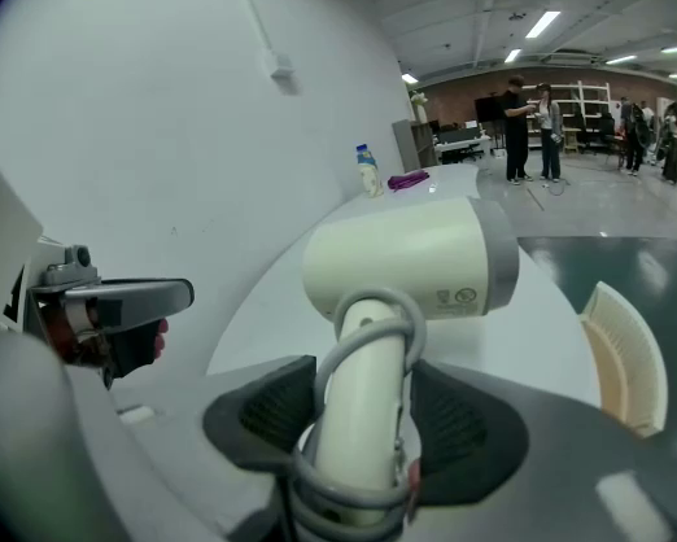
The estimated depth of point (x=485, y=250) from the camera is 71 millimetres.
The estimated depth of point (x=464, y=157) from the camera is 3709 millimetres.
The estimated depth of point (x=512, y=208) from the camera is 1902 millimetres.
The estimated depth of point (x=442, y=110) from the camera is 3807 millimetres.
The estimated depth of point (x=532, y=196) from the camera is 1899 millimetres.
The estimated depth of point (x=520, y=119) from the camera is 1763 millimetres.
